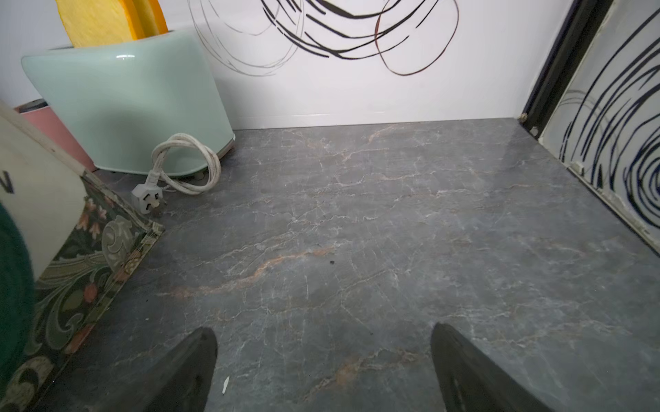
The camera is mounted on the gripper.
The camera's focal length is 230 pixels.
1. Which is the far one, the spot at pixel (126, 91) or the spot at pixel (253, 342)?
My answer is the spot at pixel (126, 91).
2. Camera distance of the spot at pixel (221, 65)?
17.4 inches or so.
3. Can you tell me which is farther away, the spot at pixel (62, 281) or the spot at pixel (470, 134)?
The spot at pixel (470, 134) is further away.
4. Distance of the spot at pixel (541, 86) from the lens?
14.5 inches or so.
